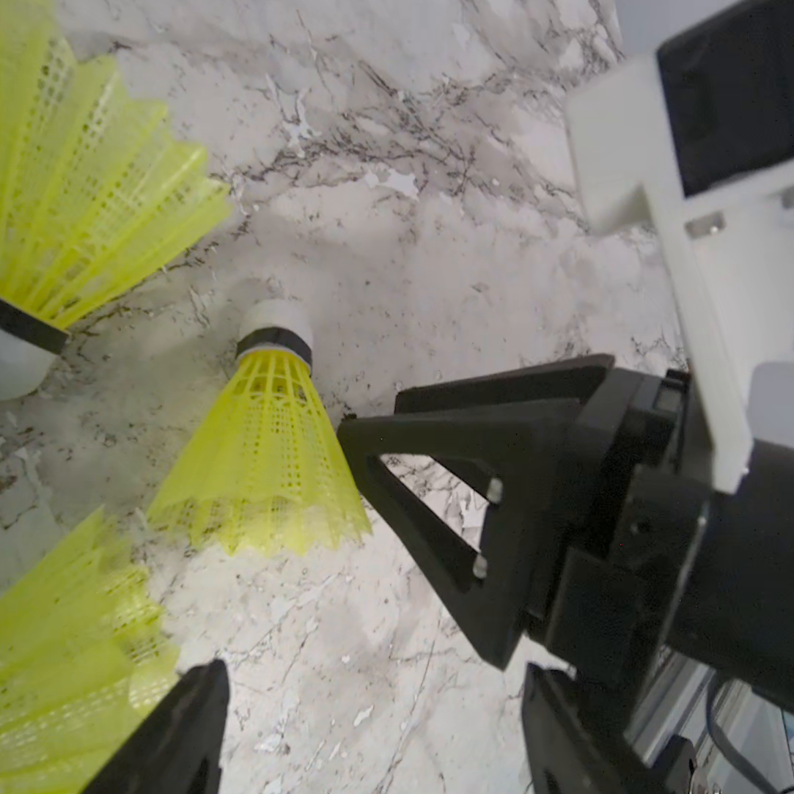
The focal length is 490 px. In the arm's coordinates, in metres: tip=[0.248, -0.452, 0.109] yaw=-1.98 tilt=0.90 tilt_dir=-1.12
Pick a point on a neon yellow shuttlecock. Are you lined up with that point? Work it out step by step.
Neon yellow shuttlecock: at (94, 199)
Spot straight below the gripper: (199, 605)
Offset right in the picture ≈ -0.047 m
Offset up in the picture ≈ 0.103 m
Picture right, in the arm's axes = (cos(yaw), sin(yaw)) = (cos(-1.98), sin(-1.98)) = (-0.398, -0.917)
Picture up, in the arm's axes = (-sin(yaw), cos(yaw)) = (0.917, -0.398)
Move = offset right * picture right + offset up * picture up = -0.047 * (-0.398, -0.917) + 0.103 * (0.917, -0.398) = (0.113, 0.002) m
New position = tip + move = (0.248, -0.452) + (0.113, 0.002) = (0.361, -0.450) m
Length of the move = sqrt(0.113^2 + 0.002^2) = 0.113 m
Lined up (within 0.02 m)? 0.113 >= 0.02, so no
